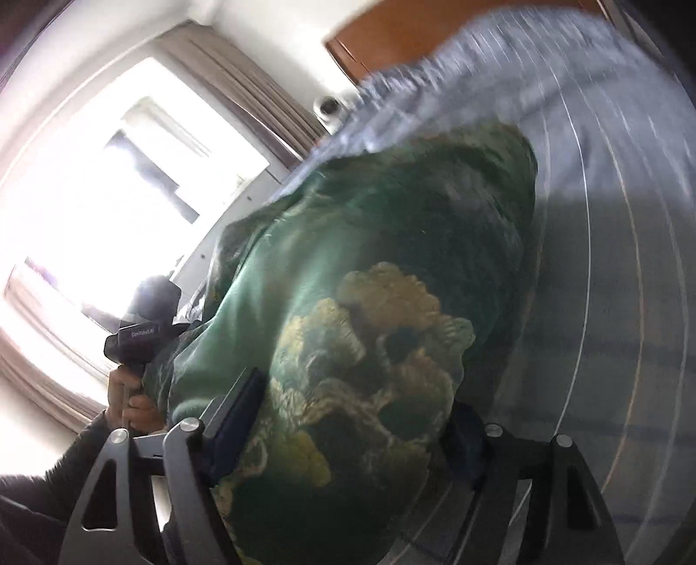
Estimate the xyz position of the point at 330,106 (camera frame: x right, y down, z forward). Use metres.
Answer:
(-0.094, -1.490, 1.664)

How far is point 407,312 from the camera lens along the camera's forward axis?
88 mm

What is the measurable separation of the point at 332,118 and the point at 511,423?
2.162 metres

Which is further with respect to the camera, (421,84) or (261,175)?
(261,175)

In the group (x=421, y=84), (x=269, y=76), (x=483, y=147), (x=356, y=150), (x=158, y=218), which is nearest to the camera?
(x=483, y=147)

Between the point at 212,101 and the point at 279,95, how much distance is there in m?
0.585

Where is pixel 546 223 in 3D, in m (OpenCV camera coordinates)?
(0.169, -0.063, 0.166)

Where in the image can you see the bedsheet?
(609, 261)

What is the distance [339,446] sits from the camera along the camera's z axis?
0.249 feet

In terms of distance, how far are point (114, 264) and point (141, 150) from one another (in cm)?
123.1

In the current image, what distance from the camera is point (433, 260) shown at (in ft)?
0.312

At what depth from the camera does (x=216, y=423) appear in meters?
0.078

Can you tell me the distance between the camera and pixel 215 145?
2104mm

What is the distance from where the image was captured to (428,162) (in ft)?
0.398

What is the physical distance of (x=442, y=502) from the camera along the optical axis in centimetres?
10.3

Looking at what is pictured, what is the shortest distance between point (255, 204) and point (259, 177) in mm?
241

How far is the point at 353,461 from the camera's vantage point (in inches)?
2.92
